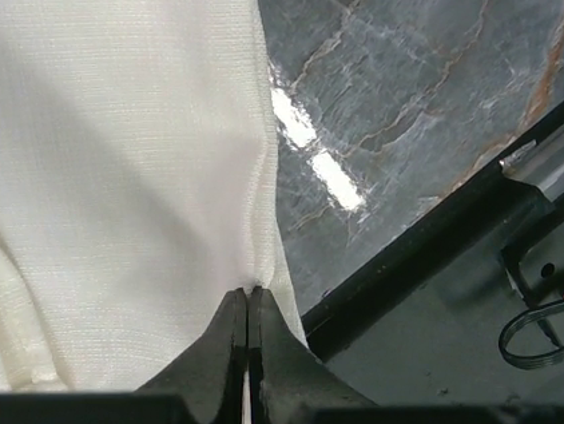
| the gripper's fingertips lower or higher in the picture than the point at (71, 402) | higher |
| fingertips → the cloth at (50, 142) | 3 inches |
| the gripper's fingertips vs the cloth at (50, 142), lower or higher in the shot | lower |
